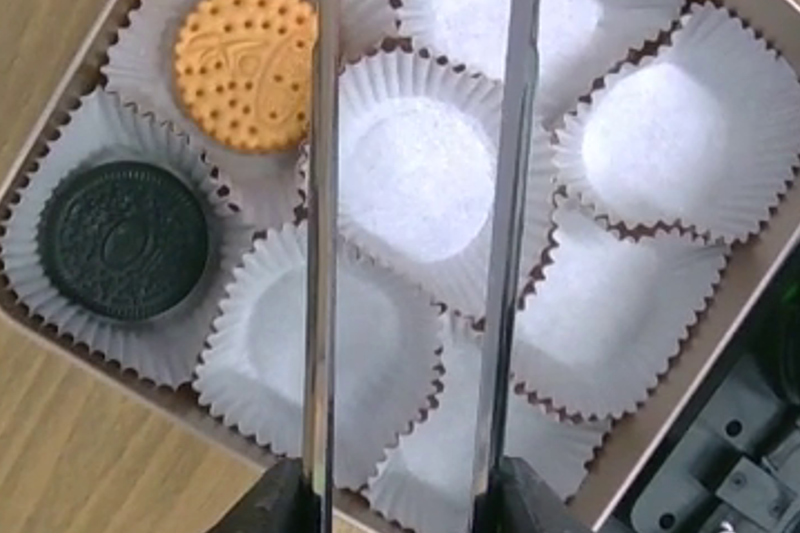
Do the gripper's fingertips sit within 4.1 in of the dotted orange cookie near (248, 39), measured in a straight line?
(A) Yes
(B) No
B
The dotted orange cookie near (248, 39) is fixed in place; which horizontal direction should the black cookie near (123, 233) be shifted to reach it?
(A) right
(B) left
A
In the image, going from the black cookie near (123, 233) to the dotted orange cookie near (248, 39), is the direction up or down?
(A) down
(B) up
B
